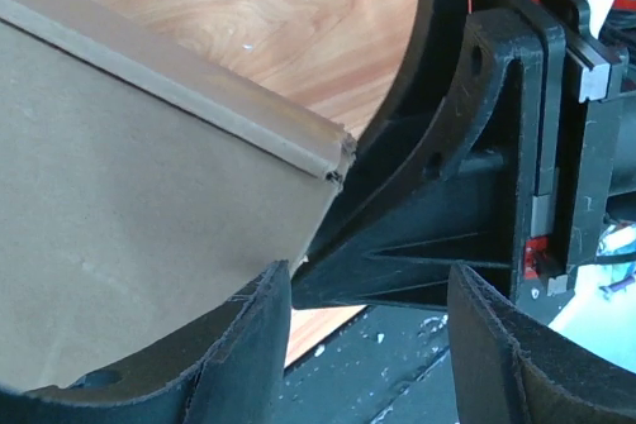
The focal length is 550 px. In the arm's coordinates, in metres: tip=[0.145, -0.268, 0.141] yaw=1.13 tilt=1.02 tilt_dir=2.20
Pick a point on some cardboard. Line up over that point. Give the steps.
Cardboard: at (119, 177)
Spot straight below the gripper: (188, 234)
Error right in the image ≈ -0.054 m
Error up in the image ≈ 0.025 m
Image right, in the arm's axes = (cos(yaw), sin(yaw)) = (cos(1.13), sin(1.13)) = (0.427, 0.904)
Image up, in the arm's axes = (-sin(yaw), cos(yaw)) = (-0.904, 0.427)
Move = error right · image right + error up · image up = -0.054 · (0.427, 0.904) + 0.025 · (-0.904, 0.427) = (-0.046, -0.038) m
Target = tip + move = (0.145, -0.268) + (-0.046, -0.038) = (0.099, -0.306) m
Length of the move = √((-0.046)² + (-0.038)²) = 0.060 m
Lined up to begin with (within 0.02 m)? 0.060 ≥ 0.02, so no
